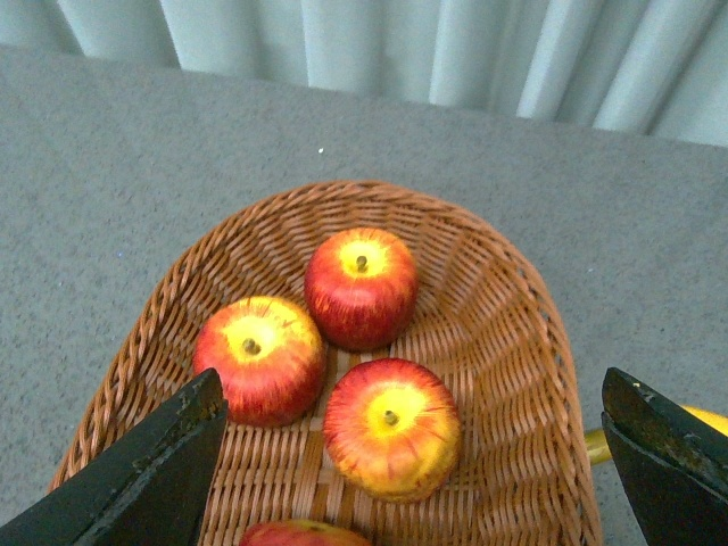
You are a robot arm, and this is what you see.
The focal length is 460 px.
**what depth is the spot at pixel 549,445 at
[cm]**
Estimated at 22.0 cm.

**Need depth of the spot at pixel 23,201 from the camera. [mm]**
411 mm from the camera.

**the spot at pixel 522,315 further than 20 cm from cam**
Yes

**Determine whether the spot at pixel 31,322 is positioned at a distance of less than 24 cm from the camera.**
No

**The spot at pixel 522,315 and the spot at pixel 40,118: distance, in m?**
That's roughly 0.535 m.

